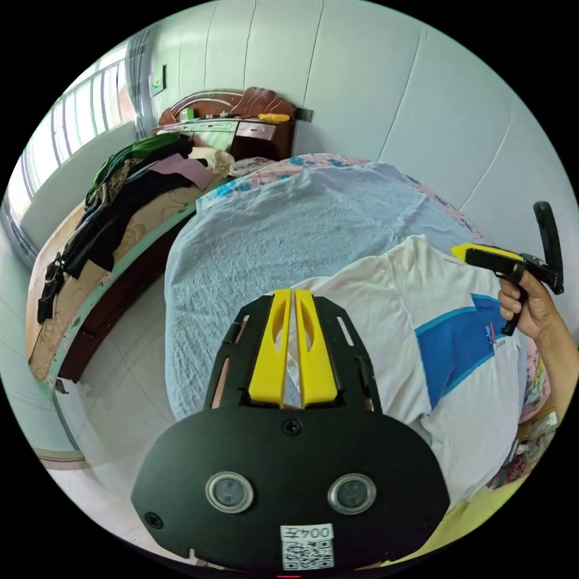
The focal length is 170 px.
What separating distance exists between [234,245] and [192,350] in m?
0.210

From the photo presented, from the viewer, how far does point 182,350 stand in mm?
220

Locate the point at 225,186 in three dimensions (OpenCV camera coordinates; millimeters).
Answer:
(-209, -338, 451)

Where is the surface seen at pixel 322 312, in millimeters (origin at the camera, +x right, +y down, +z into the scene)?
(18, 11, 100)

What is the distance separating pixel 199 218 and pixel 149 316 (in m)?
1.355

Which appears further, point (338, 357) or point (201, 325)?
point (201, 325)

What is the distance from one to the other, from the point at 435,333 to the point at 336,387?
364mm

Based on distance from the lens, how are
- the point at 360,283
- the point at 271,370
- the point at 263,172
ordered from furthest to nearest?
1. the point at 263,172
2. the point at 360,283
3. the point at 271,370

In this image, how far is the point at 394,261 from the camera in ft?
1.170

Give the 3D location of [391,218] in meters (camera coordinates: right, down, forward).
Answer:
(0.314, -0.242, 0.457)

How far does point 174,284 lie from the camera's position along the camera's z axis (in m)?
0.270

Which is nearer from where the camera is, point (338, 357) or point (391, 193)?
point (338, 357)

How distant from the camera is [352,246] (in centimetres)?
36.4

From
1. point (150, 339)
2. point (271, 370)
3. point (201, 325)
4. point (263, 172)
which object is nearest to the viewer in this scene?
point (271, 370)

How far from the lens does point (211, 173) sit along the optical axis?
109.3 centimetres

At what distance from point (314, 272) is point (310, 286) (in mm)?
41

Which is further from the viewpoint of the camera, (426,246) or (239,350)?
(426,246)

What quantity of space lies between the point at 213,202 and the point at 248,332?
47.1cm

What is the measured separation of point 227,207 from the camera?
34.9cm

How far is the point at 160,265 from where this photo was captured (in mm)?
1293

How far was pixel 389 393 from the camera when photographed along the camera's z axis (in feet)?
0.732

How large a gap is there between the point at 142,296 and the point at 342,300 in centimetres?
175.6

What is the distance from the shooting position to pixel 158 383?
920 millimetres
